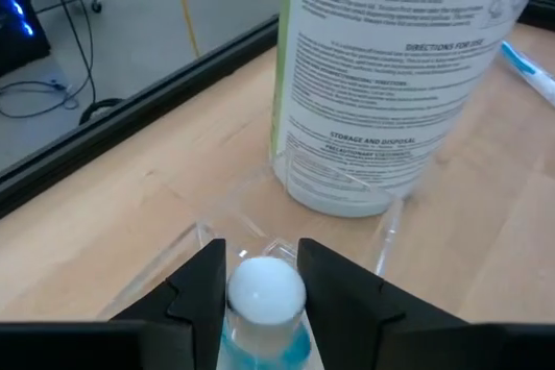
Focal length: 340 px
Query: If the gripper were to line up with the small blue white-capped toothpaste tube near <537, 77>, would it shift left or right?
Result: I'm going with right.
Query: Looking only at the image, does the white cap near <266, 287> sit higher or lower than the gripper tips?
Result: The white cap near <266, 287> is lower in the image.
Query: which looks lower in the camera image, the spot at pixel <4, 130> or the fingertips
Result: The fingertips are lower in the camera image.
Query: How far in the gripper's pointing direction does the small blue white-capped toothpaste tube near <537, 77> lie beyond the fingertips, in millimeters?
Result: 216 mm more.
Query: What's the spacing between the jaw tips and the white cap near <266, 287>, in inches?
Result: Something like 0.7 in.
